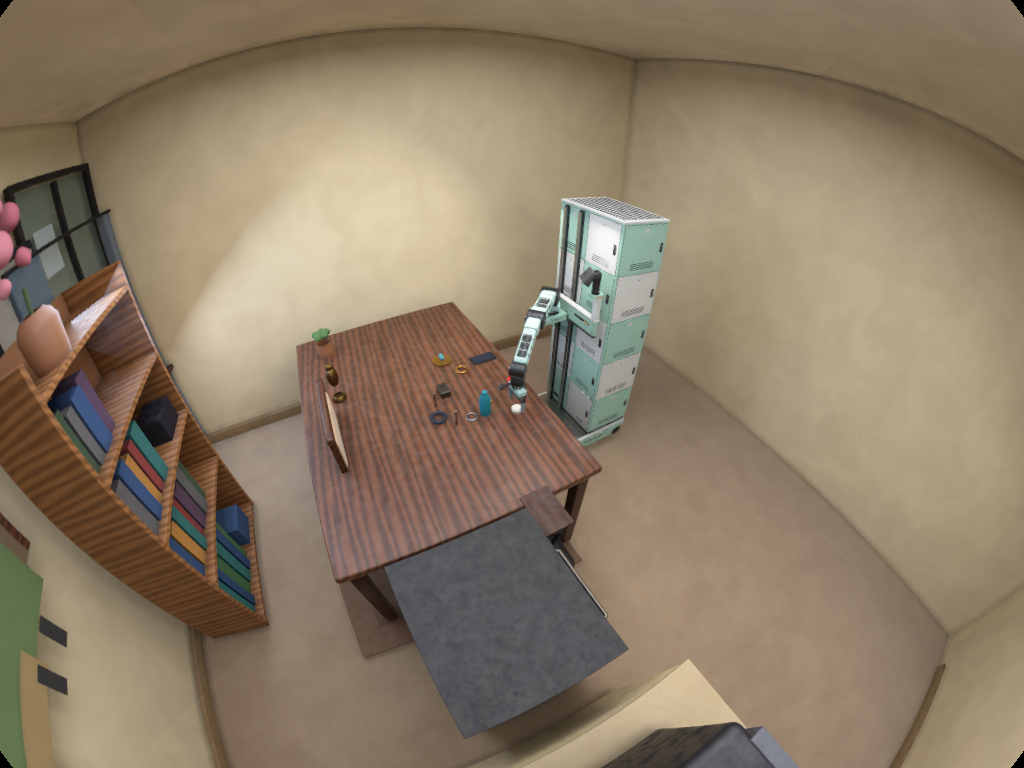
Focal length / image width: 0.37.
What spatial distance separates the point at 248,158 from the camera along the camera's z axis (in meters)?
1.781

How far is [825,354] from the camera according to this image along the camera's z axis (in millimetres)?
2143

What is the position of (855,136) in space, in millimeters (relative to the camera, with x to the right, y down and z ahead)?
(2213, -1594, 1337)

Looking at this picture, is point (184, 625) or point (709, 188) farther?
point (709, 188)

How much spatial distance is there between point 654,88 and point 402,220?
2587mm

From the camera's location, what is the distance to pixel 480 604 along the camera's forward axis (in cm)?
115.3

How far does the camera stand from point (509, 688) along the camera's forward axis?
0.921 metres

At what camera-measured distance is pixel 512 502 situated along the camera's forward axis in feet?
5.210

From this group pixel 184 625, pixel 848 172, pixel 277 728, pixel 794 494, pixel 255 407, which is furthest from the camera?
pixel 255 407

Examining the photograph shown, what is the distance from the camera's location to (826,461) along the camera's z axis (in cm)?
229.4

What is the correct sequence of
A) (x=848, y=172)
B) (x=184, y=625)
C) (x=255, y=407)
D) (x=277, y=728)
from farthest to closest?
(x=255, y=407)
(x=848, y=172)
(x=184, y=625)
(x=277, y=728)

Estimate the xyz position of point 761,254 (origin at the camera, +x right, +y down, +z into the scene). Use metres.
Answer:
(1.947, -1.011, 2.401)

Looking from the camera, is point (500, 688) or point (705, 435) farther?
point (705, 435)

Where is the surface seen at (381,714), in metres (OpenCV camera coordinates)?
(-0.675, 1.709, 1.354)

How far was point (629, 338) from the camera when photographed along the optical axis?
2318 mm

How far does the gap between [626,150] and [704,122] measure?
3.188 ft

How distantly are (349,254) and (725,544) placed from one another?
3.429 m

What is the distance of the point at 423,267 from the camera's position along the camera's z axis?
117.05 inches

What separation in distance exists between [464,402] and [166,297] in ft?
7.907

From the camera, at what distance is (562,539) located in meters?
2.197

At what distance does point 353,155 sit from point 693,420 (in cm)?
345.3

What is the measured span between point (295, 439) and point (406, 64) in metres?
3.047

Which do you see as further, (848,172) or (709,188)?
(709,188)
